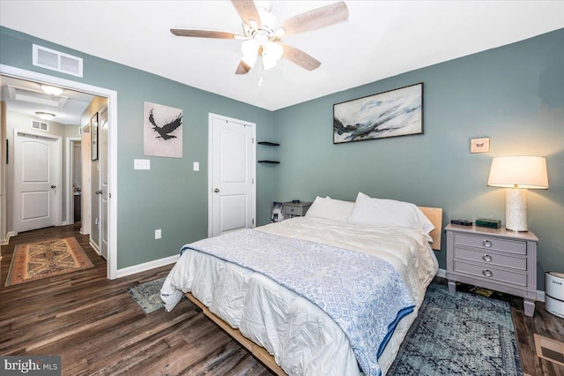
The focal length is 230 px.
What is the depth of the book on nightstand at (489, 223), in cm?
227.5
